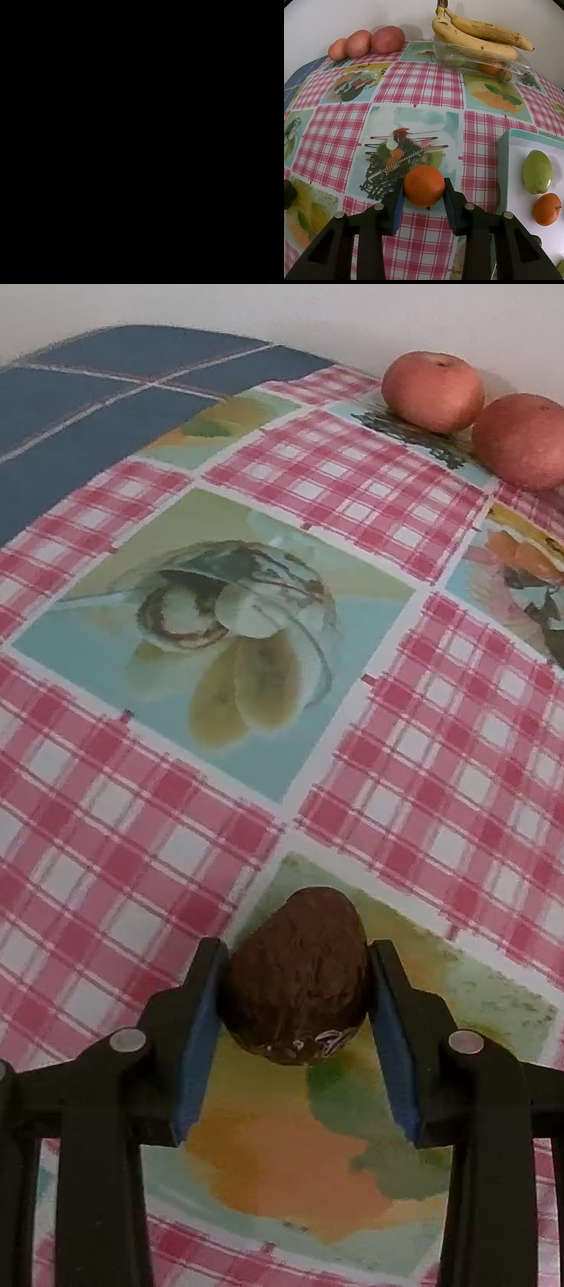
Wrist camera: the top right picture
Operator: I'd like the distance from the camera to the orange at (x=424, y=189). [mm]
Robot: 90 mm
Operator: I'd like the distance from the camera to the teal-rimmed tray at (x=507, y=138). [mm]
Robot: 111 mm
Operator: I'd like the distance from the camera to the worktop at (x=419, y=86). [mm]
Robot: 180 mm
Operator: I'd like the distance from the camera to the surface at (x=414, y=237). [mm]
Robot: 99 mm
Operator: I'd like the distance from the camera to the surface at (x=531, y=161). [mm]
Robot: 103 mm
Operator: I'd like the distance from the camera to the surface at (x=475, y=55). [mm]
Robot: 164 mm
